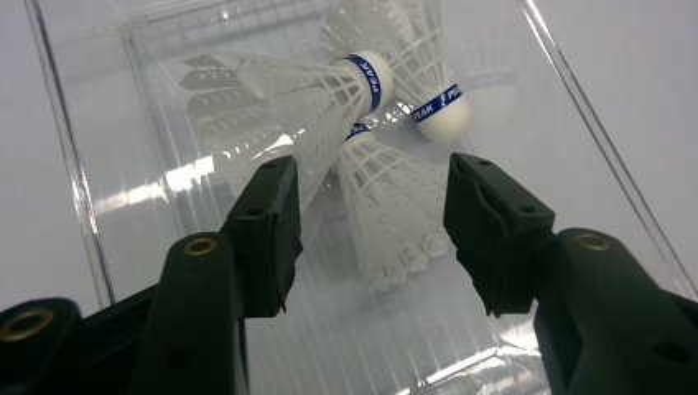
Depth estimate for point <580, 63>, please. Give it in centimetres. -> 21.3 cm
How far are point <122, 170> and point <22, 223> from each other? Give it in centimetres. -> 4.8 cm
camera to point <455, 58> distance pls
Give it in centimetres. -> 20.5 cm
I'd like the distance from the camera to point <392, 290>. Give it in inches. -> 6.7 in
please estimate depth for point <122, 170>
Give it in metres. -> 0.173 m
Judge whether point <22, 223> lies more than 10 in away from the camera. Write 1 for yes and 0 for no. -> 0
